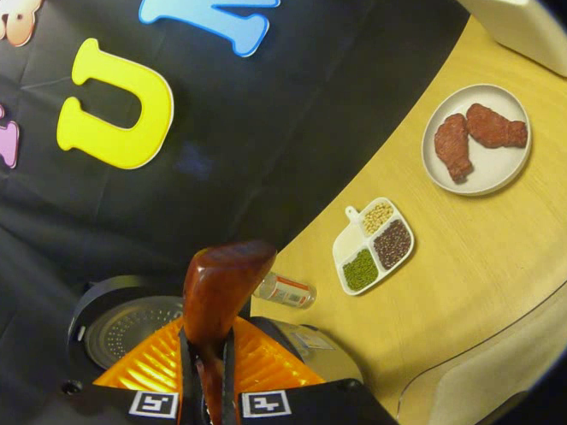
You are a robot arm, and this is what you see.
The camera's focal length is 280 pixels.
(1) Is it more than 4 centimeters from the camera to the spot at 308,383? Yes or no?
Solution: Yes.
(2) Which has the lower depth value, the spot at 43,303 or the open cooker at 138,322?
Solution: The open cooker at 138,322.
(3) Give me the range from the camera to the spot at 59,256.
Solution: 82.1 centimeters.
